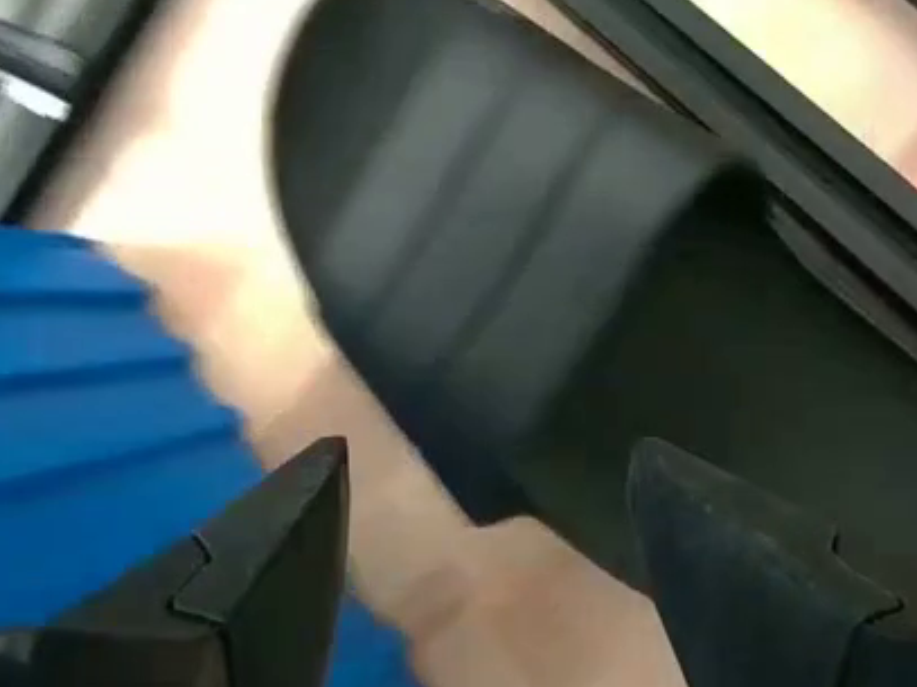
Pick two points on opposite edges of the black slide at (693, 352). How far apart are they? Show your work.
Real size ≈ 9.7 cm
Edges: (541, 519), (811, 225)
Apparent size = √((811 − 541)² + (519 − 225)²) = 399 px
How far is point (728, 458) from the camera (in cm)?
17.6
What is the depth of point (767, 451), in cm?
17.5
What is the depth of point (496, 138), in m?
0.170
